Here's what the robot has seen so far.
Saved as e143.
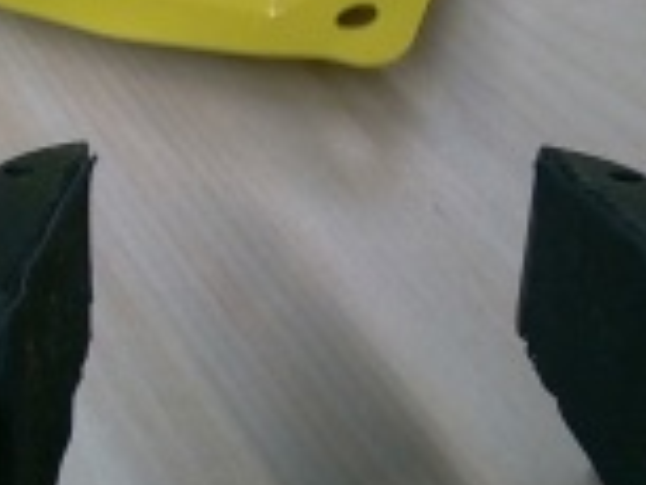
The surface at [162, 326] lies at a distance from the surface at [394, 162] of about 4.8 cm.
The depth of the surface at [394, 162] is 15.9 cm.
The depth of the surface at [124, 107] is 16.4 cm.
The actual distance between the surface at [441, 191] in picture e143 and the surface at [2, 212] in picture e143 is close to 9.0 cm.
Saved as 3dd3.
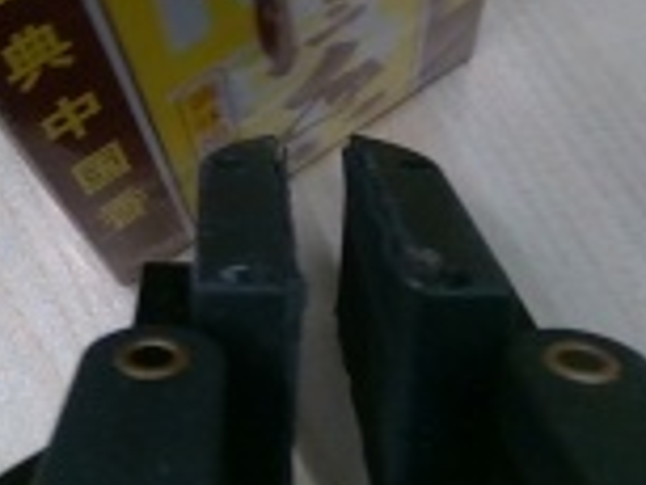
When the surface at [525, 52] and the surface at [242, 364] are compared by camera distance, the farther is the surface at [525, 52].
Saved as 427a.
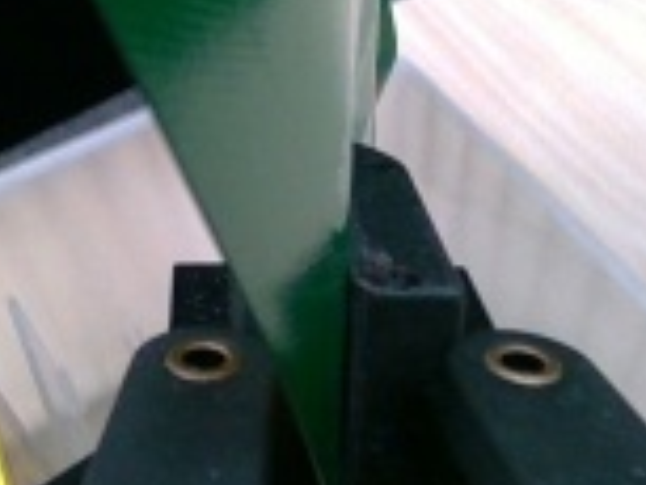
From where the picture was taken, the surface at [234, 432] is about 6.6 cm away.
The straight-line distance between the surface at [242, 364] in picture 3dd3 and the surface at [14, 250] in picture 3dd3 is 6.5 cm.
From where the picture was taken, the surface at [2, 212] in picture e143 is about 8.1 cm away.
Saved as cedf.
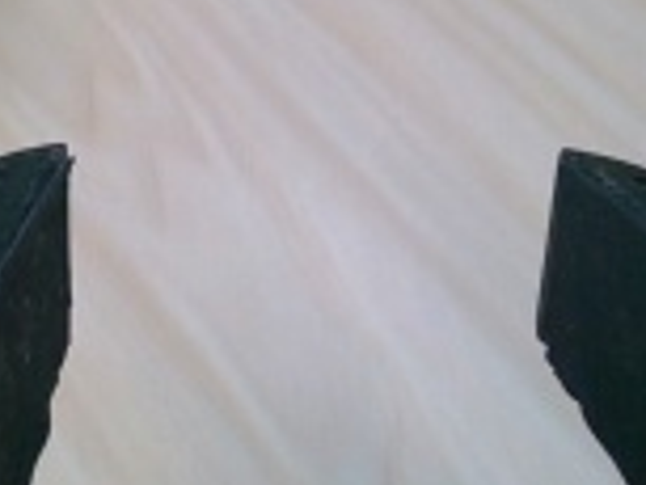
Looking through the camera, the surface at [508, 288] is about 23.6 cm away.
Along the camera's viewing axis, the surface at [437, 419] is 21.6 cm out.
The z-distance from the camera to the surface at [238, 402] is 21.7 cm.
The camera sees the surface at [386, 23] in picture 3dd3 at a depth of 10.6 cm.
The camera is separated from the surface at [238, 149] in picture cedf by 25.8 cm.
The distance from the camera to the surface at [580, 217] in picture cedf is 10.0 cm.
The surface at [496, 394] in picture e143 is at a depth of 14.5 cm.
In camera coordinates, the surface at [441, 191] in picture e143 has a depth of 15.7 cm.
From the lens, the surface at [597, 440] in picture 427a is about 6.6 cm away.
